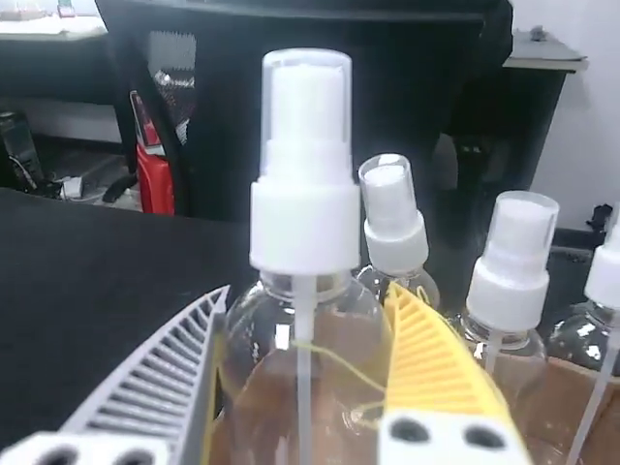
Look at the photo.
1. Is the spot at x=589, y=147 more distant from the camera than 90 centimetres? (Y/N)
Y.
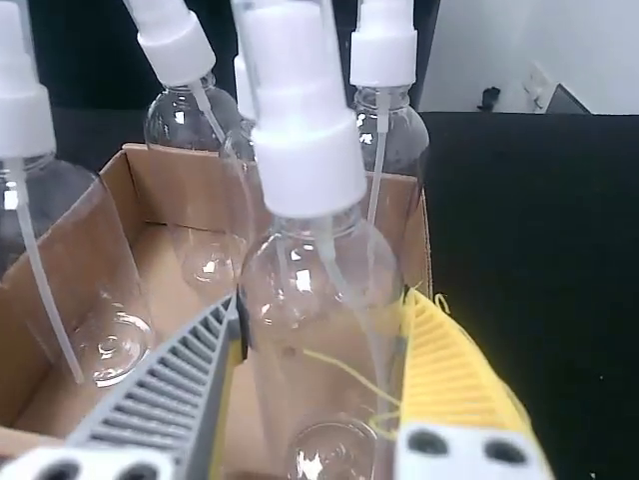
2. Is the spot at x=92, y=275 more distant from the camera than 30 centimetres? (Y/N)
N.
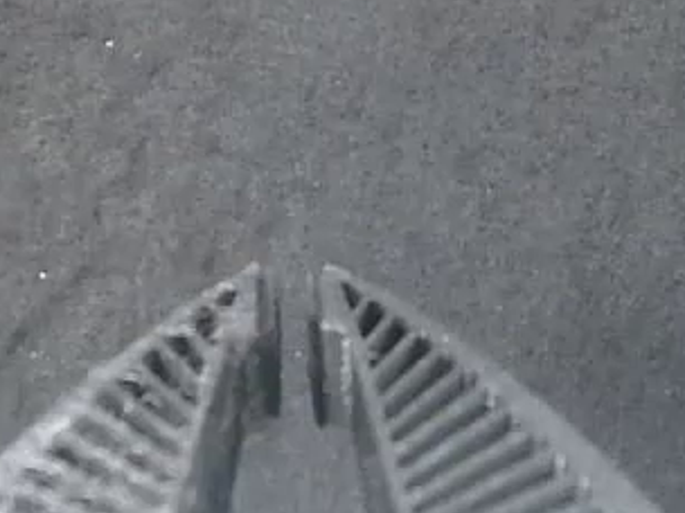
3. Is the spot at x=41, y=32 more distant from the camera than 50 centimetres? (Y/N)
N.
